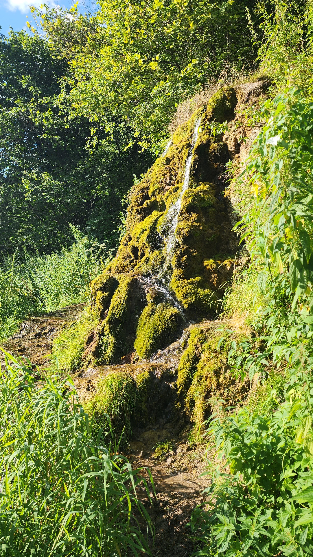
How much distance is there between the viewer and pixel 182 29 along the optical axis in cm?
720

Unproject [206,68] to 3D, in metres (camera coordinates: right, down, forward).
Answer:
(1.09, -4.58, 7.32)

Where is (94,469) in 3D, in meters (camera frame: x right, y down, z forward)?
(-0.35, 1.06, 1.87)

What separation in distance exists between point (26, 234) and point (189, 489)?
1358 centimetres

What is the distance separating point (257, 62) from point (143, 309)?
6855mm

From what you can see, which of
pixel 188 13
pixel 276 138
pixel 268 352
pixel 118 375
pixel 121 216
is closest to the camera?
pixel 276 138

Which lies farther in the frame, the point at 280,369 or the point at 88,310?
the point at 88,310

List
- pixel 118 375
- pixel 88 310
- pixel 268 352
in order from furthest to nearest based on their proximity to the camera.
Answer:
pixel 88 310
pixel 118 375
pixel 268 352

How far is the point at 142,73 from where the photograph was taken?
27.8ft

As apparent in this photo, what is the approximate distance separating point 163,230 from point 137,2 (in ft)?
24.4

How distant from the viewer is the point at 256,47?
7.77 metres

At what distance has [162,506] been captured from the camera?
2.39 m

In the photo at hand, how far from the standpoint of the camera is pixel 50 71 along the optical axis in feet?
52.6

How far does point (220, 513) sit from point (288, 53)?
513 cm

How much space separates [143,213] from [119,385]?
10.4ft

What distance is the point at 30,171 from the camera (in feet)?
47.4

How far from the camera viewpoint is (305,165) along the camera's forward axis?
1.70 m

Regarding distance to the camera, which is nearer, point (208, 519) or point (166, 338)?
point (208, 519)

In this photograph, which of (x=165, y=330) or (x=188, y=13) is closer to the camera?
(x=165, y=330)

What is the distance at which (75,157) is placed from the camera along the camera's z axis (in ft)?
51.5

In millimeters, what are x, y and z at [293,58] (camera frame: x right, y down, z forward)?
(1788, -2870, 4375)

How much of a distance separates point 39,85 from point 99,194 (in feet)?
22.1

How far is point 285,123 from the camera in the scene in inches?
62.2
